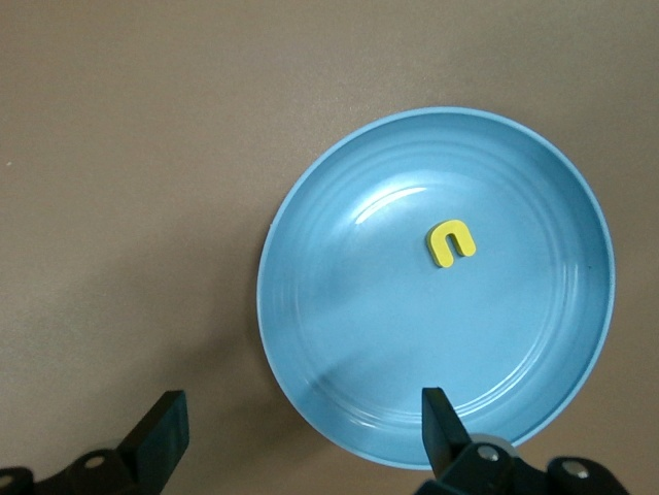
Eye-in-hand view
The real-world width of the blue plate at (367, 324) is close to 19.4 centimeters.
